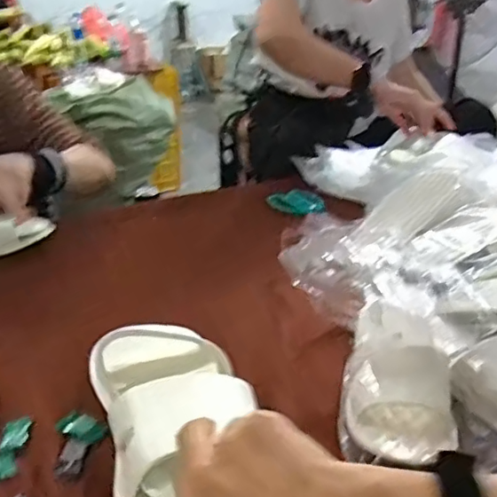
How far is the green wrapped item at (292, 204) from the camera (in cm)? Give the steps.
Edge pixels: (271, 208), (321, 198)
Actual size ~ 8.6 cm
Apparent size = sqrt((321 - 271)**2 + (208 - 198)**2) = 51 px
Focal length ~ 570 px
Depth = focal length * actual size / apparent size = 570 * 8.6 / 51 = 96.1 cm
